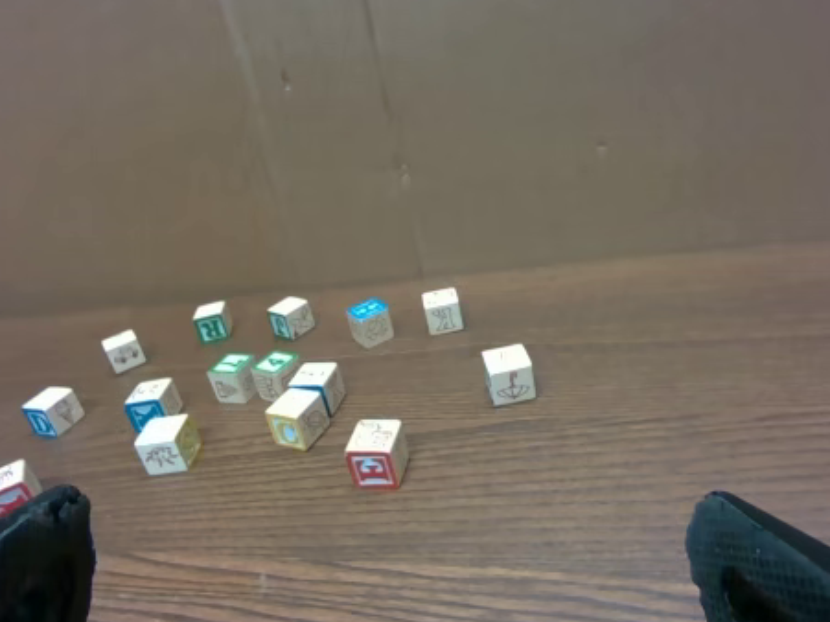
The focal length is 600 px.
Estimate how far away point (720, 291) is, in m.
0.50
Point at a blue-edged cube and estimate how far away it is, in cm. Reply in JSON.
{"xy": [155, 402], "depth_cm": 47.4}
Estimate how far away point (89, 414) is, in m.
0.53
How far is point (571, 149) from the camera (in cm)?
56.7
